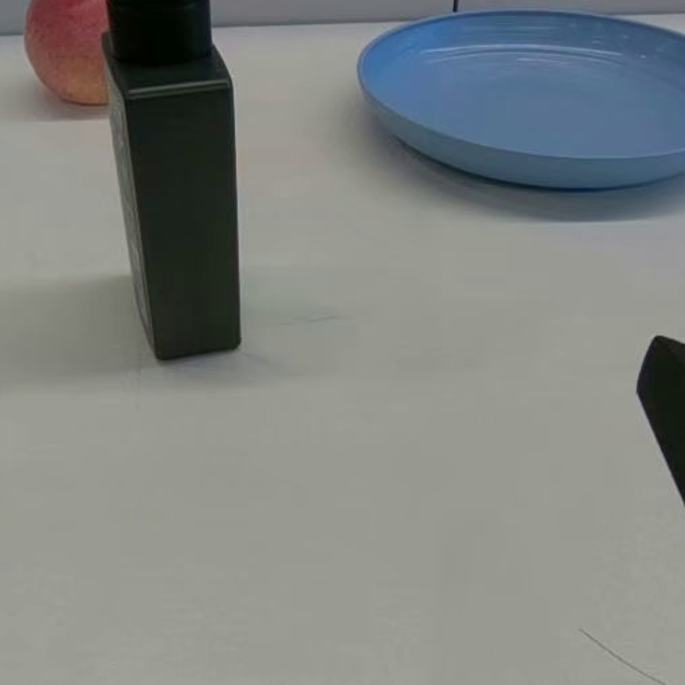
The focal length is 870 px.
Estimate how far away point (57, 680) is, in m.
0.222
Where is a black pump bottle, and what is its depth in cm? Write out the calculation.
Pixel: (172, 148)
Endpoints: (113, 138), (235, 138)
Size in the image = 235 - 113 = 122 px
Real size ≈ 3.7 cm
Distance = focal length · real size / size in the image = 870 · 3.7 / 122 = 26.4 cm
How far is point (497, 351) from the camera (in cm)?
31.8
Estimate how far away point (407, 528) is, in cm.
25.6
